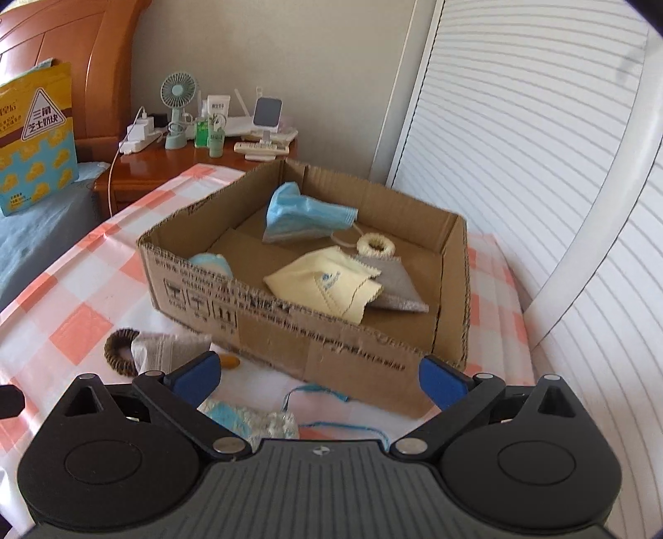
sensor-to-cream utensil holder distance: Not in the image
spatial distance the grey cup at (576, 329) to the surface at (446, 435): Not in the image
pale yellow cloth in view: Yes
